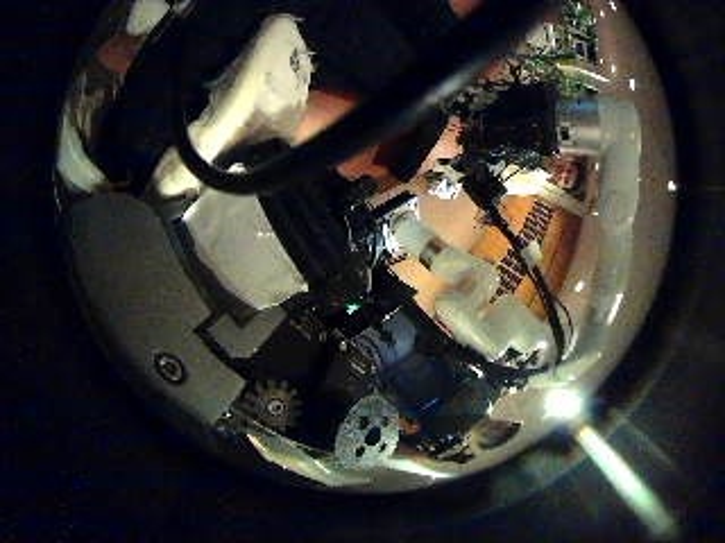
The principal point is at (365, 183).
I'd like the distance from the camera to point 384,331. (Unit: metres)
0.325 m.
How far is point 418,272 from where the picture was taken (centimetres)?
249.3 cm.
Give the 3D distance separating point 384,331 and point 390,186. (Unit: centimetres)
34.9 cm.
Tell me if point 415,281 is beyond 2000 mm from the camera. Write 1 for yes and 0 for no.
1
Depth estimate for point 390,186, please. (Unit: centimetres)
36.2 cm.
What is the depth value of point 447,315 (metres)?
0.268 m.
